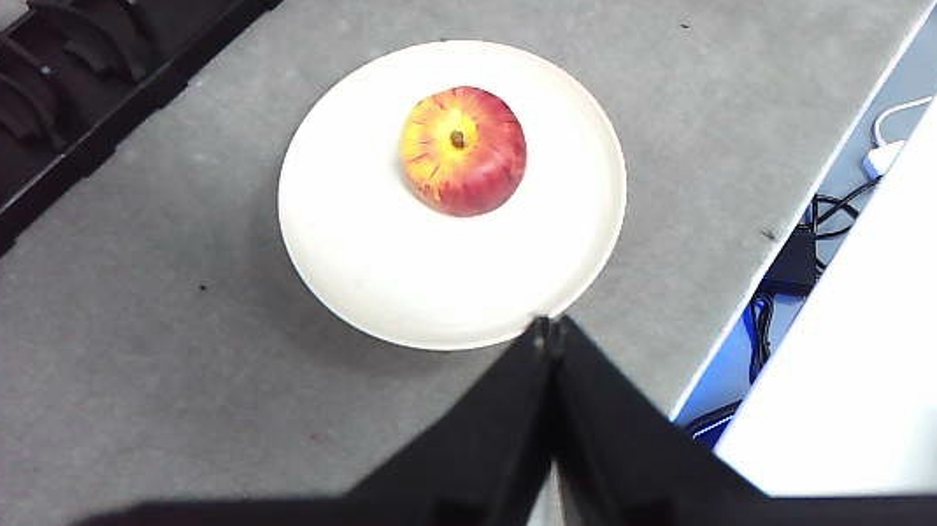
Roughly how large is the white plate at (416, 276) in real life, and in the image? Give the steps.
True size ≈ 19.9 cm
Opposite edges: (279, 194), (625, 194)
Size in the image = 625 - 279 = 346 px
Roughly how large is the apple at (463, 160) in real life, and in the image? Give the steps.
True size ≈ 7.6 cm
Opposite edges: (463, 86), (463, 214)
Size in the image = 214 - 86 = 128 px
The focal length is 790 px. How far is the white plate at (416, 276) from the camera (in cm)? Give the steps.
Depth = focal length × true size / size in the image = 790 × 19.9 / 346 = 45.4 cm
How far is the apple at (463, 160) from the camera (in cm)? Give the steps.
Depth = focal length × true size / size in the image = 790 × 7.6 / 128 = 46.9 cm
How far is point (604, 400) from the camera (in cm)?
9.9
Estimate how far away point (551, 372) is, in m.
0.109
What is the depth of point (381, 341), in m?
0.447
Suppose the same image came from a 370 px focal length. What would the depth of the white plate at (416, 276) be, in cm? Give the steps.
Depth = focal length × true size / size in the image = 370 × 19.9 / 346 = 21.3 cm
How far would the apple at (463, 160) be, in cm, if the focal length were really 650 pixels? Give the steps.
Depth = focal length × true size / size in the image = 650 × 7.6 / 128 = 38.6 cm
